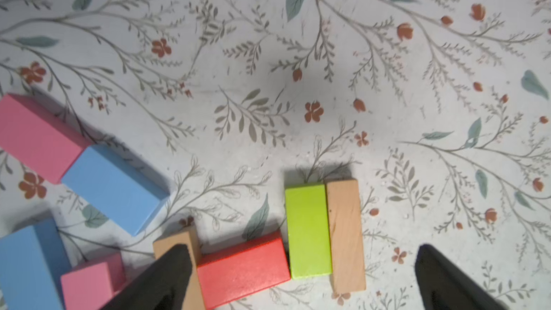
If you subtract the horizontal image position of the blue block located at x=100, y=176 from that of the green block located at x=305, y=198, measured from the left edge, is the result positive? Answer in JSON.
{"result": "yes"}
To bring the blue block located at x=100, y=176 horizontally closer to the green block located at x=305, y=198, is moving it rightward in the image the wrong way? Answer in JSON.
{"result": "no"}
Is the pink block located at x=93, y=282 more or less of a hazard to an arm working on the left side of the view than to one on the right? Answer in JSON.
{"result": "more"}
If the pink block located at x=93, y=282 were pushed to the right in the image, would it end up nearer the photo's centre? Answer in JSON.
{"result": "yes"}
